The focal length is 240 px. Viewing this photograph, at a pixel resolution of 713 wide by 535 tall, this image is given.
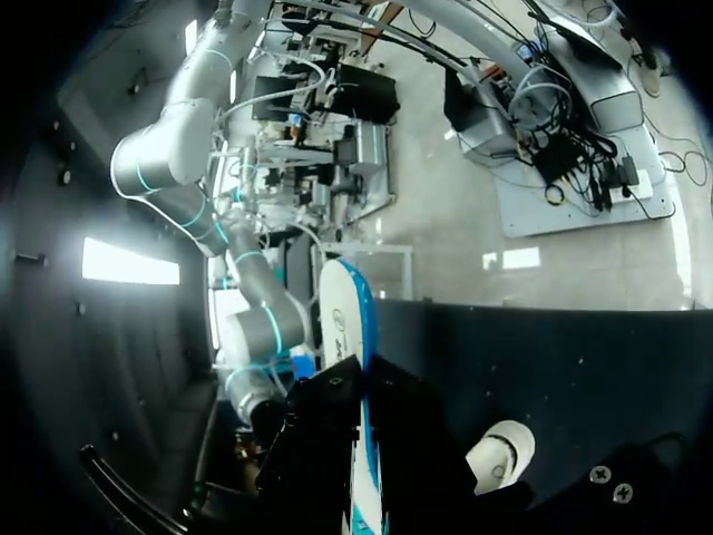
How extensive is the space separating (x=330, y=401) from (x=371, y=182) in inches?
81.23

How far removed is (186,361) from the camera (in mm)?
3676

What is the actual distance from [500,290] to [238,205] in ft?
5.627

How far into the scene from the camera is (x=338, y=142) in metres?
1.657

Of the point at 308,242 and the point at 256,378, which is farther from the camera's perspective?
the point at 308,242

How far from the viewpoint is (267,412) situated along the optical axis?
1.053 ft

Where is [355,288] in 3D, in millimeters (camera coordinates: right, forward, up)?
(-3, 104, -6)

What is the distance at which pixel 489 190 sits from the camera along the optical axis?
977 mm

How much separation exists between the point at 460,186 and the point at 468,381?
3.720ft

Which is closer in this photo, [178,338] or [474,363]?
[474,363]

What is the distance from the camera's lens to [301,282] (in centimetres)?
152.2

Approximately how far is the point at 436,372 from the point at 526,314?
19.5cm

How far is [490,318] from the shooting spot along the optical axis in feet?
0.896

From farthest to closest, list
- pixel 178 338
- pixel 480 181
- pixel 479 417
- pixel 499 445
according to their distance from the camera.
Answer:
pixel 178 338 > pixel 480 181 > pixel 479 417 > pixel 499 445

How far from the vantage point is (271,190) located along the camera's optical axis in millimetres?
3373

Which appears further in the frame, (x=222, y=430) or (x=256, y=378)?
(x=222, y=430)

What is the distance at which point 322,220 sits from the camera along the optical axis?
3.285m

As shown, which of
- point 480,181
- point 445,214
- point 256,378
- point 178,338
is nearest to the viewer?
point 256,378

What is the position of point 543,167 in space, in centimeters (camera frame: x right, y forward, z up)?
(67.4, 62.3, 39.8)

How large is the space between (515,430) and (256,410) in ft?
1.264

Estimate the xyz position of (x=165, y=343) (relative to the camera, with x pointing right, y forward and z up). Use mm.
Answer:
(-3573, 3003, -1261)

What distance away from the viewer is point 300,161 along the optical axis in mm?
1829

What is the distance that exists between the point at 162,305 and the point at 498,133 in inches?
190.77
